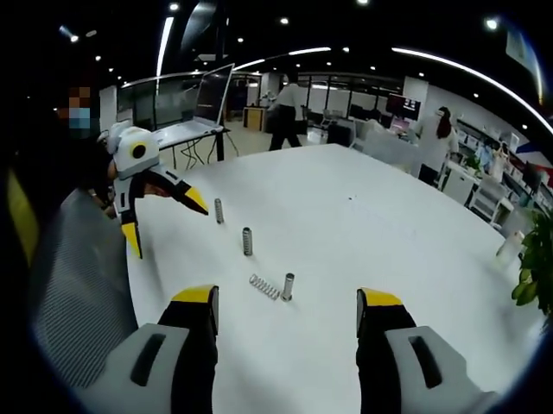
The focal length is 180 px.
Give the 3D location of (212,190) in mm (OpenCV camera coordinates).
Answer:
(-206, -59, 500)

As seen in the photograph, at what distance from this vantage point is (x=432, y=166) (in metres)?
1.637

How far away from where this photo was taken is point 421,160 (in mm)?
1000

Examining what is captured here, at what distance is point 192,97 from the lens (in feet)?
14.280

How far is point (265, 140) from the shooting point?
13.490ft

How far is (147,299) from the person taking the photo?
0.205m

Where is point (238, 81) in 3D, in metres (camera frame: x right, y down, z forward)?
(-1.505, -4.222, 4.747)

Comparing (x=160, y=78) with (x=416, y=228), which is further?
(x=160, y=78)

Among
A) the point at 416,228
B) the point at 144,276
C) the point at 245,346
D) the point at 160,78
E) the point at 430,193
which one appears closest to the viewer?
the point at 245,346

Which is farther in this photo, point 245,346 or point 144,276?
point 144,276

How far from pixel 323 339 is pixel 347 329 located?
1.56 inches

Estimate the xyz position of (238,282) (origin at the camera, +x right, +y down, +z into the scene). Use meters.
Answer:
(-0.073, 0.114, 0.267)

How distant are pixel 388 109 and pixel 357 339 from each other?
3.557m

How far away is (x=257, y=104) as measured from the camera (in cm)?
524.3

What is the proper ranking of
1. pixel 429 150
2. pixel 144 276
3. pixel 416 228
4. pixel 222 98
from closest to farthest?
pixel 144 276 < pixel 416 228 < pixel 222 98 < pixel 429 150

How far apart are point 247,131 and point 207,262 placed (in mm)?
5132

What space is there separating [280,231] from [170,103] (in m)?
6.131

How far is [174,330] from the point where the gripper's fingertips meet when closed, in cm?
8.8

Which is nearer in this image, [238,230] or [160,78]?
[238,230]

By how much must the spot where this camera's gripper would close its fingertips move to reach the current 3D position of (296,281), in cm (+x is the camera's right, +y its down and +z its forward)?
(1.6, 5.3, 15.4)

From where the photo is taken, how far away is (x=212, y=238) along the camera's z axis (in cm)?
34.2

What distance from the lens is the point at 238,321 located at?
0.213 m

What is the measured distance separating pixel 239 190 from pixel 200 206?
26.4 centimetres

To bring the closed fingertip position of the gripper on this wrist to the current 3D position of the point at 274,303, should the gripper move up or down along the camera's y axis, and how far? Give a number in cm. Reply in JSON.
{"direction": "down", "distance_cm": 7.4}

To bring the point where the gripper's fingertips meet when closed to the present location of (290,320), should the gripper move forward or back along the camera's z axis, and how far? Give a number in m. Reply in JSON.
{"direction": "forward", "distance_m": 0.096}

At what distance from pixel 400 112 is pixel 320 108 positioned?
345.2cm

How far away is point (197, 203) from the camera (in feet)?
0.827
